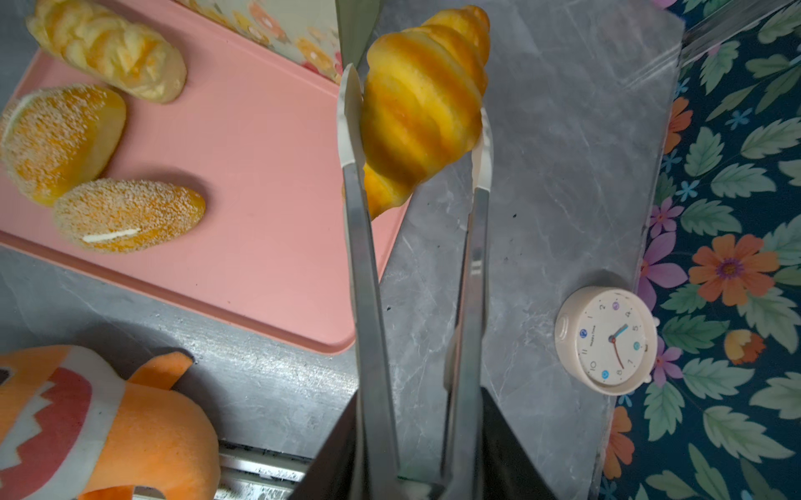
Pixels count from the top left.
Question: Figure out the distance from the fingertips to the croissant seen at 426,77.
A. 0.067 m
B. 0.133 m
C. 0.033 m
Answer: B

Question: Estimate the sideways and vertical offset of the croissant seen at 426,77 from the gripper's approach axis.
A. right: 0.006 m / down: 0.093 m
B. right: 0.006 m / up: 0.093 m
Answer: B

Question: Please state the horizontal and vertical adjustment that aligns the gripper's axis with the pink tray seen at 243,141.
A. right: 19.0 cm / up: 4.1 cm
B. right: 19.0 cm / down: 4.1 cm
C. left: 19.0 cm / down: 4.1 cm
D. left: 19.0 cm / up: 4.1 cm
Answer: D

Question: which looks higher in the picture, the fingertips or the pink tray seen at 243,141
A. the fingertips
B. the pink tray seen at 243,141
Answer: B

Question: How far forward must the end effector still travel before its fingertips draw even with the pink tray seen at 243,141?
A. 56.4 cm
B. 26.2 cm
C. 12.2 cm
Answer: B

